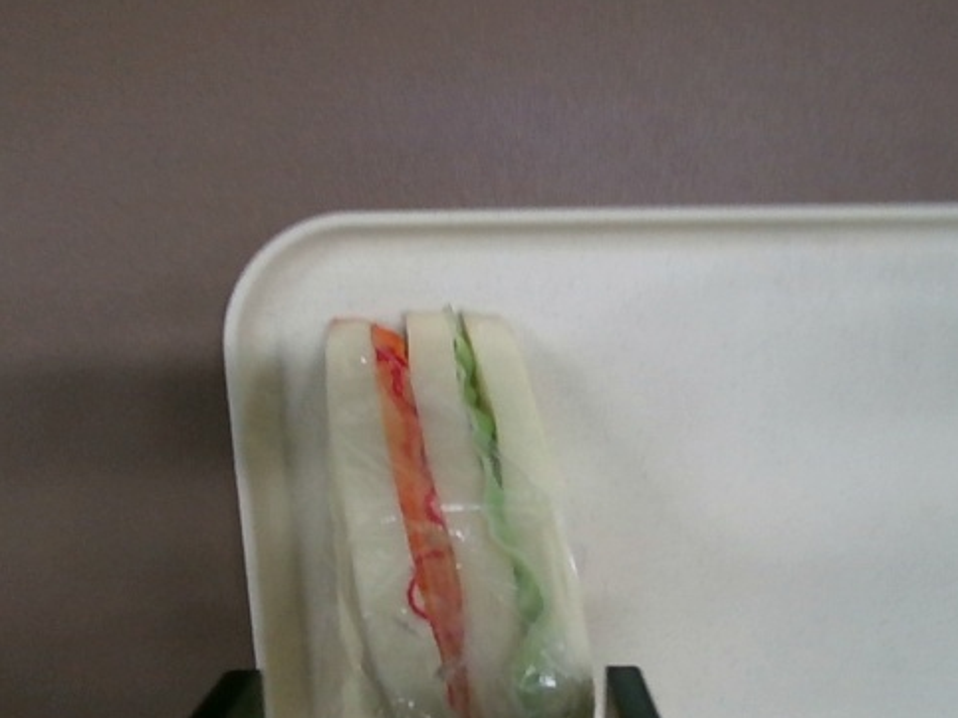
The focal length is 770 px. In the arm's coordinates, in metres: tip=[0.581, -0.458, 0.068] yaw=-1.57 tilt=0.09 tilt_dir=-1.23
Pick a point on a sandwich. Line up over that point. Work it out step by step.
Sandwich: at (459, 601)
Going straight down, the gripper lands at: (484, 681)
Error right in the picture ≈ -0.005 m
Error up in the picture ≈ 0.018 m
Picture right, in the arm's axes = (cos(yaw), sin(yaw)) = (cos(-1.57), sin(-1.57)) = (0.001, -1.000)
Picture up, in the arm's axes = (-sin(yaw), cos(yaw)) = (1.000, 0.001)
Move = error right * picture right + error up * picture up = -0.005 * (0.001, -1.000) + 0.018 * (1.000, 0.001) = (0.018, 0.005) m
Goal = tip + move = (0.581, -0.458) + (0.018, 0.005) = (0.599, -0.453) m
Distance to move = sqrt(0.018^2 + 0.005^2) = 0.019 m
Lined up before moving (within 0.02 m)? 0.019 < 0.02, so yes
